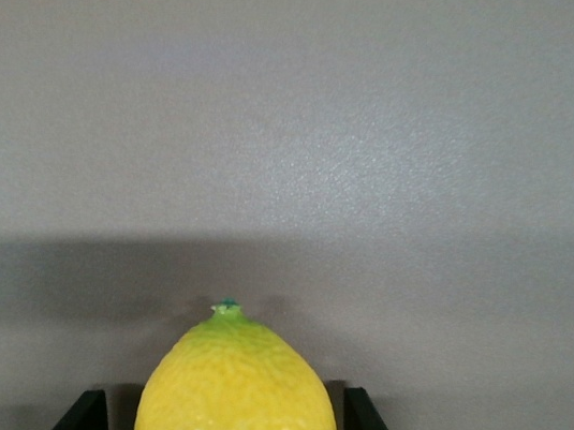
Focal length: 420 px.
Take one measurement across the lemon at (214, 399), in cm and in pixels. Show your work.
Real span: about 5.1 cm
Edge pixels: (141, 399), (328, 399)
Span in pixels = 328 - 141 = 187 px
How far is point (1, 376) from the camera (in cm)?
14.8
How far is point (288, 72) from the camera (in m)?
0.143
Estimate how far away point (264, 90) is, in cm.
14.4
